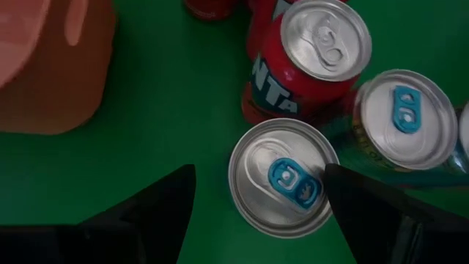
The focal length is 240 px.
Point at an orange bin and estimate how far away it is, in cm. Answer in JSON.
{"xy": [57, 31], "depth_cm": 13.1}
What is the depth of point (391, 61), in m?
0.283
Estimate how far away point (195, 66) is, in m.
0.249
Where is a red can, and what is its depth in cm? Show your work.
Position in the image: (313, 58)
Opposite edges: (265, 42), (344, 94)
Apparent size = √((344 − 265)² + (94 − 42)²) = 95 px
Actual size ≈ 5.7 cm
Distance = focal length × actual size / apparent size = 240 × 5.7 / 95 = 14.4 cm
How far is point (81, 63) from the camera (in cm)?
16.5
